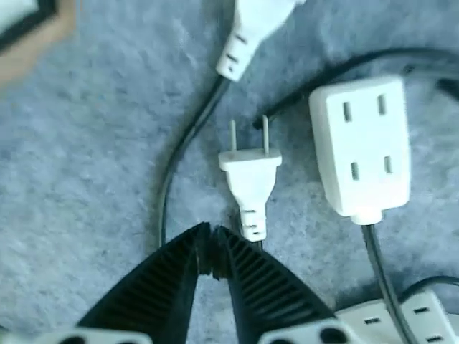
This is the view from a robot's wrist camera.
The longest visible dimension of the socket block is 6 centimetres.
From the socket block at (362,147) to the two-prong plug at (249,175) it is 4 centimetres.
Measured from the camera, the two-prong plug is 13 centimetres away.
